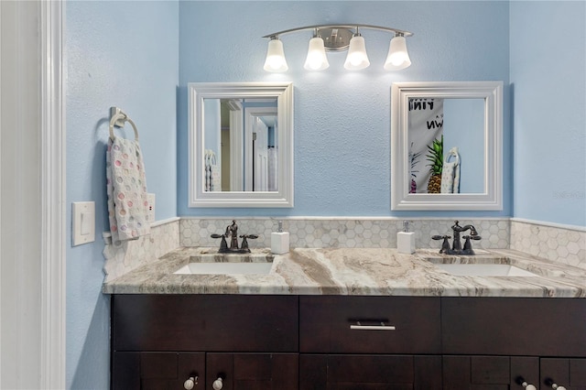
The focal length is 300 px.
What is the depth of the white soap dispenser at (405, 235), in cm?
144.2
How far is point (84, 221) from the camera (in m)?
0.875
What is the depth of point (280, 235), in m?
1.439
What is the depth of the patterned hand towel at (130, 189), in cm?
97.3
